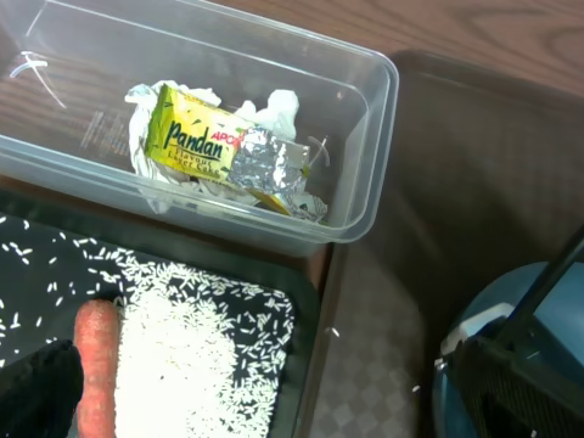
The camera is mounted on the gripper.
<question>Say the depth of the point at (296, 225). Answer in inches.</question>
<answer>8.6</answer>
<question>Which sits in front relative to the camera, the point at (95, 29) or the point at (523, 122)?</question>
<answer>point at (95, 29)</answer>
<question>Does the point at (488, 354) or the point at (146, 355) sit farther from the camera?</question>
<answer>point at (146, 355)</answer>
